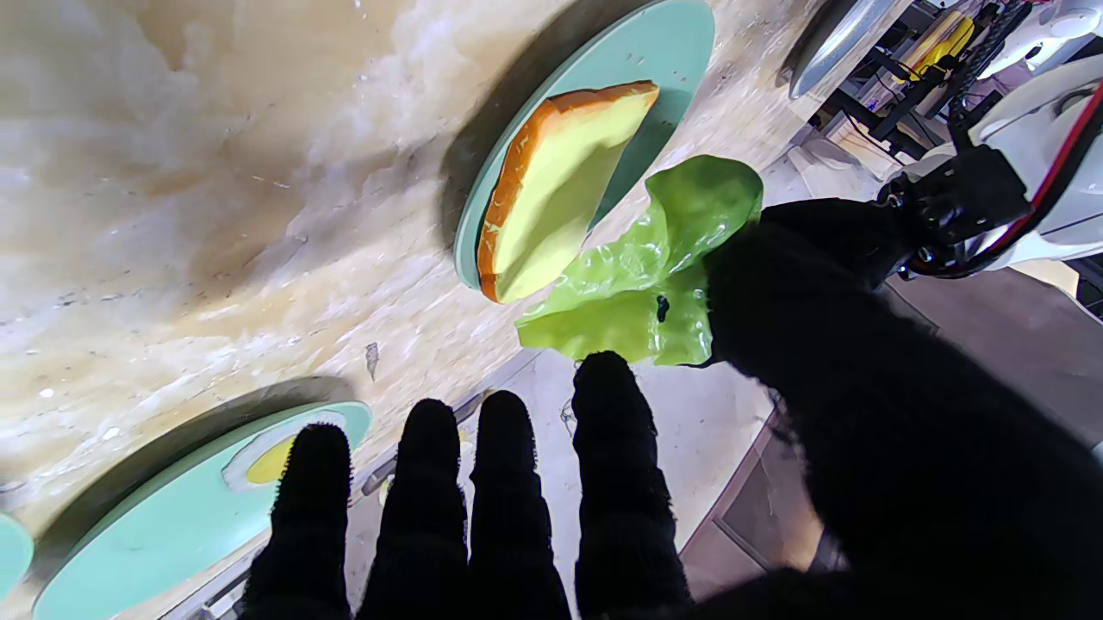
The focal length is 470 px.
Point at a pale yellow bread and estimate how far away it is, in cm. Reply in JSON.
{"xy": [572, 139], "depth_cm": 22.0}
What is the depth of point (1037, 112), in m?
0.260
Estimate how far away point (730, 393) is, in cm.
69.7
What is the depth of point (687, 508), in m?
0.592
